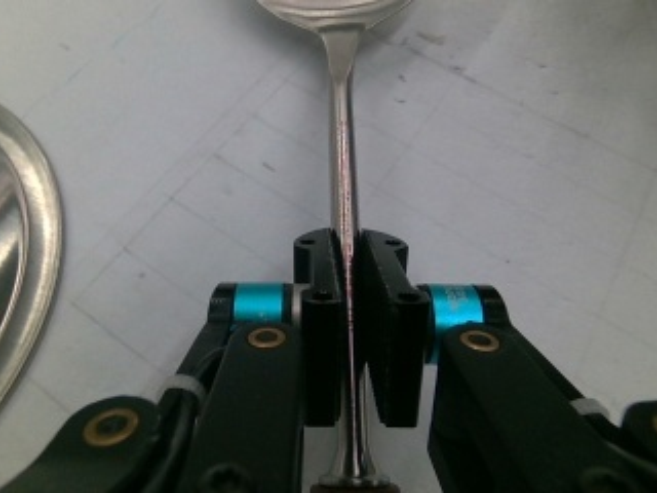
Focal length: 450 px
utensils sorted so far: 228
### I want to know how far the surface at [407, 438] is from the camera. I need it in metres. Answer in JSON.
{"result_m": 0.098}

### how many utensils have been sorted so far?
228 utensils

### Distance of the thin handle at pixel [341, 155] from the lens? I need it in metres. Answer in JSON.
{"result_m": 0.126}

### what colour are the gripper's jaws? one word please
black

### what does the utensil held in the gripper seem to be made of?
shiny metal

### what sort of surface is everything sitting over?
a pale, scuffed flat surface

